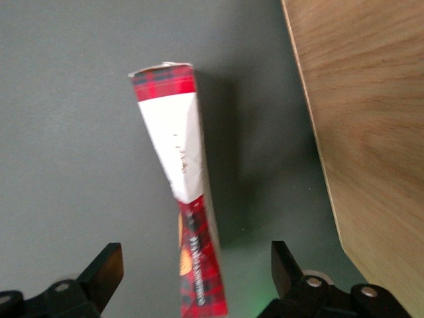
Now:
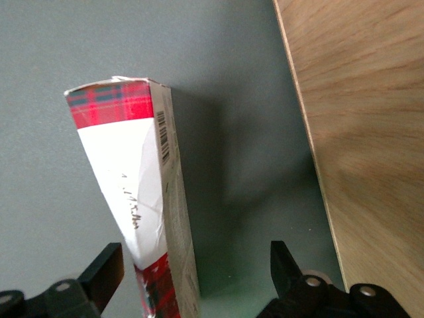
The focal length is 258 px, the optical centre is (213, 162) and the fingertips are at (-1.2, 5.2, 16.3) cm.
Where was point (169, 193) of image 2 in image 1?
[202, 152]
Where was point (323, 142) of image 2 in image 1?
[324, 124]
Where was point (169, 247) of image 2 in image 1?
[204, 190]
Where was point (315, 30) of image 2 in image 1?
[313, 23]
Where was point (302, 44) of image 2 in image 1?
[303, 33]
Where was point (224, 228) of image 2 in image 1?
[238, 191]
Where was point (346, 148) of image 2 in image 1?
[345, 132]
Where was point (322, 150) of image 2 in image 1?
[323, 132]
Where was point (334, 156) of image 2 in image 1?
[335, 139]
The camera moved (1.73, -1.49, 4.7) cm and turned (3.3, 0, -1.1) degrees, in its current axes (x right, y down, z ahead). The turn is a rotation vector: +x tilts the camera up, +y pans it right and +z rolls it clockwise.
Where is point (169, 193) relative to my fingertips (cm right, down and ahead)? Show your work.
Match in image 1: (202, 152)
Lens distortion: small
With the camera's turn undone = (202, 152) rotated by (-3.3, 0, 1.1) degrees = (202, 167)
Parallax in x = 202 - 169 = 33 px
Pixels from centre = 202 - 213 = -11 px
Depth = (focal length · move right - pixels from centre · move ahead) / parallax = (258 · 1.73 - (-11) · 4.7) / 33 = (446.34 - (-51.7)) / 33 = 498.04 / 33 = 15.1 cm
Right of the camera = (x - centre x) · depth / focal length = (169 - 213) · 15.1 / 258 = -2.6 cm
Down from the camera = (y - centre y) · depth / focal length = (193 - 162) · 15.1 / 258 = 1.8 cm
Offset = (right, down, depth) - fingertips = (-2.6, 1.8, 15.1) - (-1.2, 5.2, 16.3) = (-1.4, -3.4, -1.2) cm
If I closed now, would that point be between the fingertips? no
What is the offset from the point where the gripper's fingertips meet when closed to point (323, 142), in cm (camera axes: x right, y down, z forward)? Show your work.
Match in image 1: (324, 124)
Lens distortion: small
With the camera's turn undone = (324, 124) rotated by (-3.3, 0, 1.1) degrees = (324, 141)
Parallax in x = 324 - 323 = 1 px, too small to triangulate
Depth ≈ 18.7 cm
Right of the camera = (x - centre x) · depth / focal length = (323 - 213) · 18.7 / 258 = 8.0 cm
Down from the camera = (y - centre y) · depth / focal length = (142 - 162) · 18.7 / 258 = -1.4 cm
Offset = (right, down, depth) - fingertips = (8.0, -1.4, 18.7) - (-1.2, 5.2, 16.3) = (9.2, -6.6, 2.4) cm
If I closed now, would that point be between the fingertips? no
